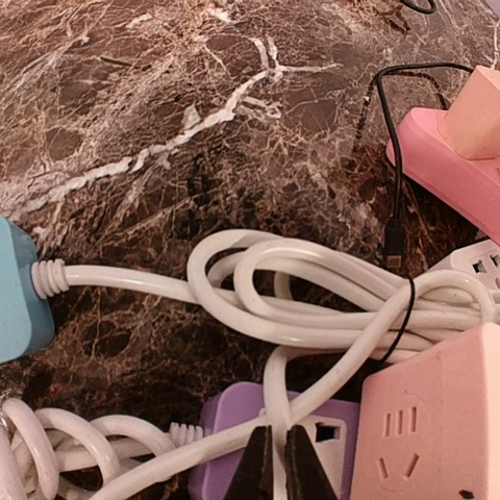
(1) To shift a zoomed-in viewing window from the light blue plug @ (x=0, y=318) over to the white plug @ (x=484, y=260), would the window move right or left?
Solution: right
(2) If the white plug @ (x=484, y=260) slid steadily leftward across the picture while the light blue plug @ (x=0, y=318) stayed put, would their side-to-side gap shrink at first?
Solution: yes
(3) If a portrait-mode effect kept the foreground crisp and blurred the background, which of the light blue plug @ (x=0, y=318) or the white plug @ (x=484, y=260) would end up sharper?
Solution: the light blue plug
